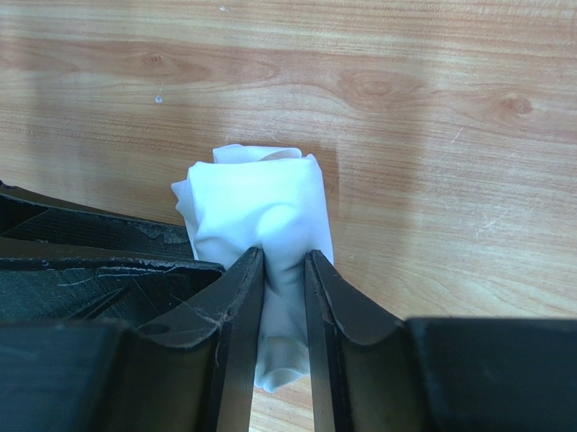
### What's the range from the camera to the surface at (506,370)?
3.2 cm

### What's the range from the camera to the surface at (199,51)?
15.0 cm

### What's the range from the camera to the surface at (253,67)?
14.6 cm

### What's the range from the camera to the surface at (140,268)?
11.9 cm

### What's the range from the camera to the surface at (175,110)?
15.9 cm

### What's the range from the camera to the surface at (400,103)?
13.6 cm

